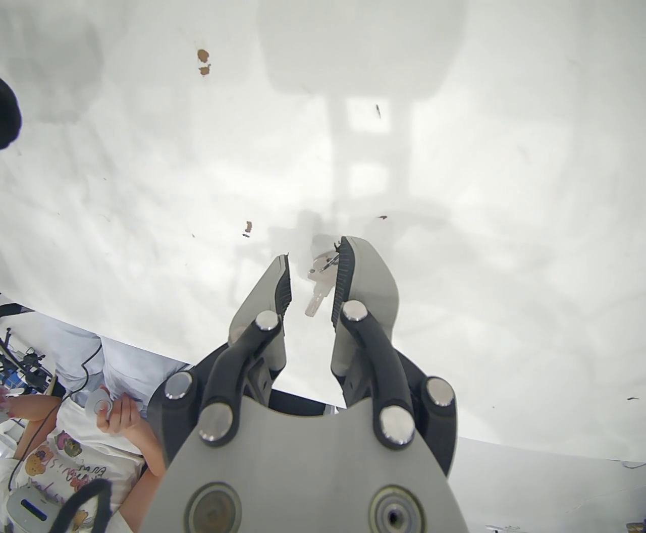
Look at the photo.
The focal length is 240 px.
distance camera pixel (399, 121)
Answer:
Looks like 0.096 m.
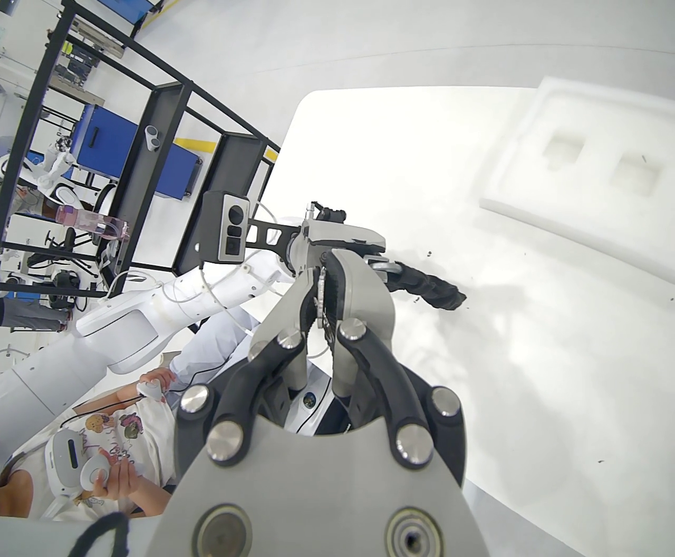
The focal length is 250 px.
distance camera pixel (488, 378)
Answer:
Looks like 0.360 m.
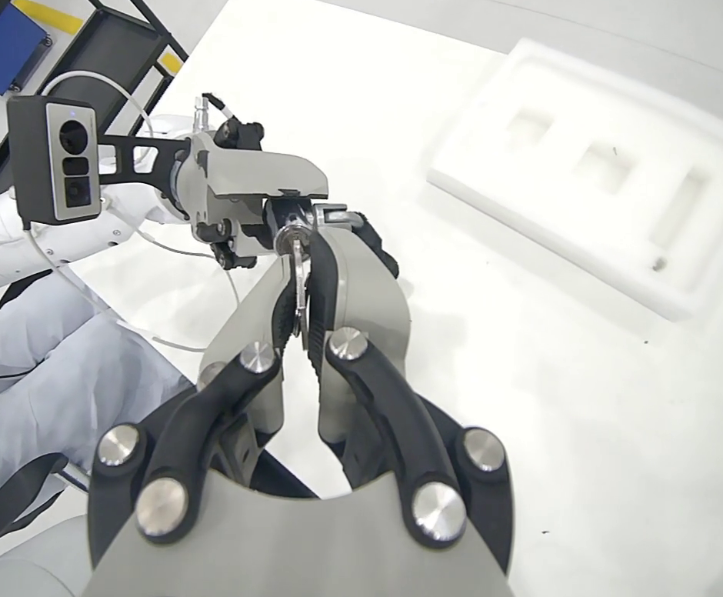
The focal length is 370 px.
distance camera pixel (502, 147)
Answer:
Looks like 0.431 m.
